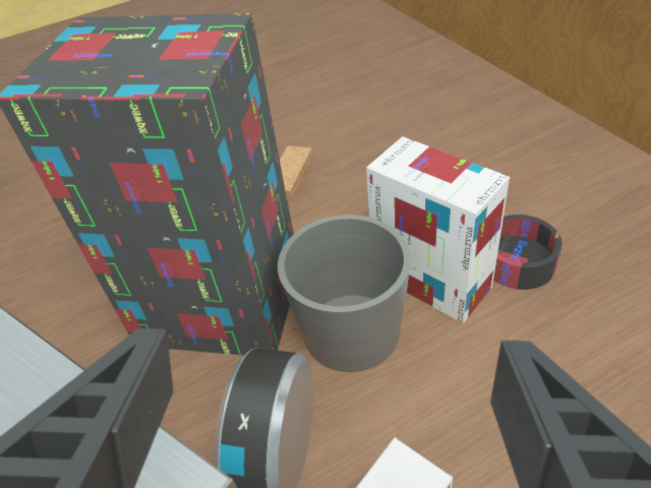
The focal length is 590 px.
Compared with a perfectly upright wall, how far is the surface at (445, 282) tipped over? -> about 0 deg
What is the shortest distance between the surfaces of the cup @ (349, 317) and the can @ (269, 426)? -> about 2 centimeters
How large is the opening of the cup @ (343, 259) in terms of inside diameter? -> about 8 centimeters
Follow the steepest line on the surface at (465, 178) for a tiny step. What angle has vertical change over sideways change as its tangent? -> about 0 deg
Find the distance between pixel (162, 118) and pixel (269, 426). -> about 16 centimeters
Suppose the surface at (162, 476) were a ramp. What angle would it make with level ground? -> about 0 deg
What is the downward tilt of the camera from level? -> about 45 deg
